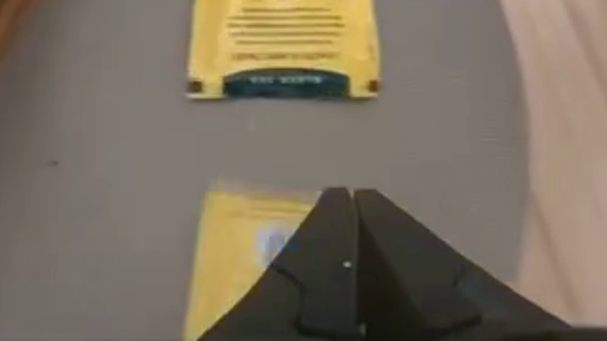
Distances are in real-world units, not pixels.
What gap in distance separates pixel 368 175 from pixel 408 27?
0.06m

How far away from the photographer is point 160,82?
20.9 centimetres

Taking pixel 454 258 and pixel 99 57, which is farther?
pixel 99 57

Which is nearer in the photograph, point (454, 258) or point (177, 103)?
point (454, 258)

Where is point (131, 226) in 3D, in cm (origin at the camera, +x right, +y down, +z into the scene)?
(-5.4, 1.7, 19.4)

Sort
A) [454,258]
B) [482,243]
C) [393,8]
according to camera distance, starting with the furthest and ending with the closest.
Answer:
[393,8] → [482,243] → [454,258]

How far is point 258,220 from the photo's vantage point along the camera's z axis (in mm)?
196

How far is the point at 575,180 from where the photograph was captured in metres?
0.21

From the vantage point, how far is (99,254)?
191mm

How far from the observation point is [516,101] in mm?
215

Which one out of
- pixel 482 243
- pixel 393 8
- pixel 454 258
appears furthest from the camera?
pixel 393 8

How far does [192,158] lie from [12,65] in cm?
7.2

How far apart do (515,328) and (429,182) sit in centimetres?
14.4

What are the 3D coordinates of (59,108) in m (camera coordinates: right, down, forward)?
(-0.082, -0.021, 0.204)

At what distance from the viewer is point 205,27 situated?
0.697 ft

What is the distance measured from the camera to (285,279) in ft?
0.24

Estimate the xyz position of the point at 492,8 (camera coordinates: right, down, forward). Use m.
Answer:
(0.070, -0.060, 0.225)

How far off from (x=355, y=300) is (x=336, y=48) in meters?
0.15

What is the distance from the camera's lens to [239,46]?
0.21 m

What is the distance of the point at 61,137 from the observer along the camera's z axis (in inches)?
7.92

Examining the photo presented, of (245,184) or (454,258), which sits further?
(245,184)

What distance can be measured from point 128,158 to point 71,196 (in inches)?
0.83
